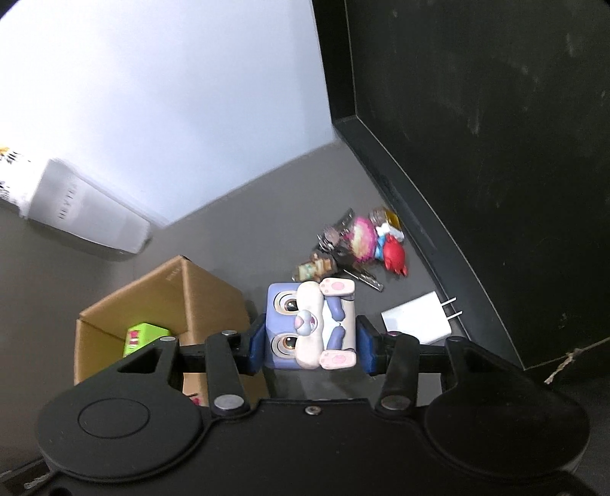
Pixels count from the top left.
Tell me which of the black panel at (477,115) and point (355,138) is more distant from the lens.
Point (355,138), I'd say.

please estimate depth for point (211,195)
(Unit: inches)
Somewhere near 14.9 inches.

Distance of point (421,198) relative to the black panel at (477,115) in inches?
My estimate is 5.0 inches.

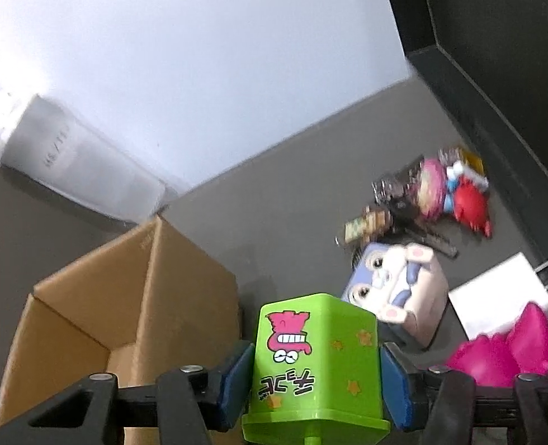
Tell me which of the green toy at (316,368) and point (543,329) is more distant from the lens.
Point (543,329), I'd say.

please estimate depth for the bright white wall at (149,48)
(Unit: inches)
Somewhere near 13.9 inches.

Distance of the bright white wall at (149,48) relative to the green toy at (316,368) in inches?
My estimate is 13.5 inches.

